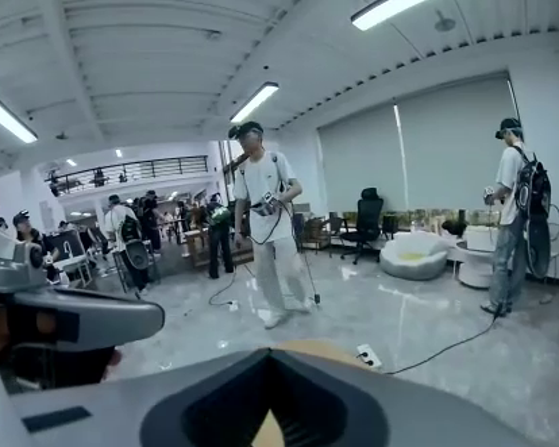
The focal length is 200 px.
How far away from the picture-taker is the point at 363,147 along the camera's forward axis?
134.64 inches

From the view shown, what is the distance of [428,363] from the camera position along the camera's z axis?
0.952 metres

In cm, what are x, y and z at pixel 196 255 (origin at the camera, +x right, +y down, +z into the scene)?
(-156.9, 59.0, 362.8)

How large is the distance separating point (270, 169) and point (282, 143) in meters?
3.541

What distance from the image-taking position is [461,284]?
5.941ft

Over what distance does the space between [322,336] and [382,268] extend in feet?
5.089

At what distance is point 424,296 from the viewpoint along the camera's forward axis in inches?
69.02

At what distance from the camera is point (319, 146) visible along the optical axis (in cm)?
414.6

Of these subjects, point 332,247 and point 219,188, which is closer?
point 332,247

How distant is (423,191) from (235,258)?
3.395 m

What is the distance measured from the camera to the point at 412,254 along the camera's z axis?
95.14 inches

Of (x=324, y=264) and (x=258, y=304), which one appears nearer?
(x=258, y=304)

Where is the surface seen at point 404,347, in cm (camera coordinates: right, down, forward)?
(90.2, 85.5, 115.0)

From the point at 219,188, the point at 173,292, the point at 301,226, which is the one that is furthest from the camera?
the point at 219,188

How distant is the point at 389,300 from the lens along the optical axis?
1.824m

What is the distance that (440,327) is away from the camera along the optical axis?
1.252m

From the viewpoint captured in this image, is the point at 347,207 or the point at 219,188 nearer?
the point at 347,207

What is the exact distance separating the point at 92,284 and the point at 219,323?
284.2 centimetres

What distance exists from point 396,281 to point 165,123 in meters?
4.237

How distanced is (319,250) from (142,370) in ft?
11.264

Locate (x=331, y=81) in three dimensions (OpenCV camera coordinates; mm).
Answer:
(791, -2189, 2825)

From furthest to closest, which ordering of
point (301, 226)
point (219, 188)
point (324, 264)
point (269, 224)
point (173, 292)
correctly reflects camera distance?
point (219, 188) > point (301, 226) > point (324, 264) > point (173, 292) > point (269, 224)

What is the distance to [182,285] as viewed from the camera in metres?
2.884
